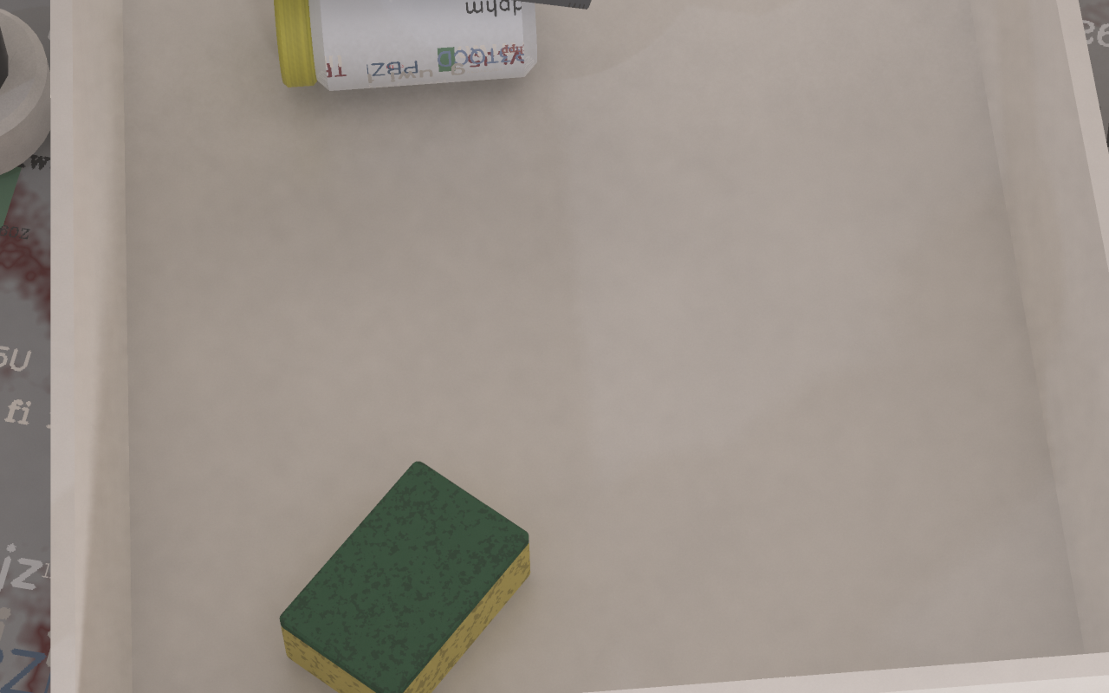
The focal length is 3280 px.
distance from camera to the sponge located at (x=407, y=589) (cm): 130
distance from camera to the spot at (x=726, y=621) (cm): 133
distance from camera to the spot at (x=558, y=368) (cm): 139
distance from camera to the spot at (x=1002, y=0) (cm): 140
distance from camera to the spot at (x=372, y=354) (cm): 139
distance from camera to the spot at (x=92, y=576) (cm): 121
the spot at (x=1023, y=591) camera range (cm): 133
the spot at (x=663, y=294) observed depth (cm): 141
